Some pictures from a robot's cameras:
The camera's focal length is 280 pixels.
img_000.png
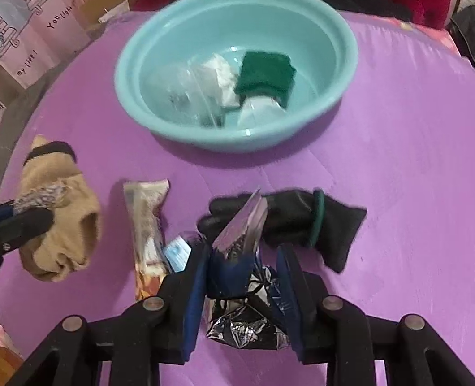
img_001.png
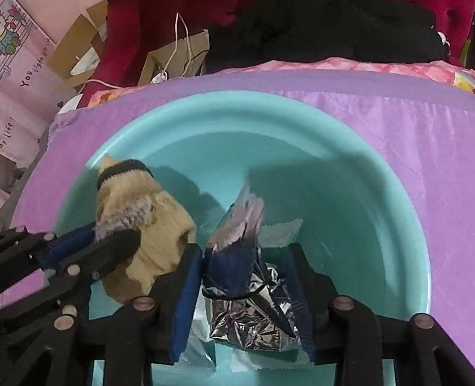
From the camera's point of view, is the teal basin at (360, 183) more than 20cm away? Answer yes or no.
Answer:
No
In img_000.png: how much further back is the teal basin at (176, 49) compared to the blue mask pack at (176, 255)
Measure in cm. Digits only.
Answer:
11.0
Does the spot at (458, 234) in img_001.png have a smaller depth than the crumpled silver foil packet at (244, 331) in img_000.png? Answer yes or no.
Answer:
No
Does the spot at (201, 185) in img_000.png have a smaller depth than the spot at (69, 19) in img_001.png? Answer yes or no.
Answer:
Yes
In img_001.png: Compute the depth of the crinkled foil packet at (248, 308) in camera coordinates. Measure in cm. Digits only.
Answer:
11.5
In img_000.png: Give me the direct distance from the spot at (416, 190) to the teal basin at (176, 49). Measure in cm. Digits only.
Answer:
35.6
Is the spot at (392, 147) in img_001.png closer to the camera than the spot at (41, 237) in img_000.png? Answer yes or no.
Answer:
No
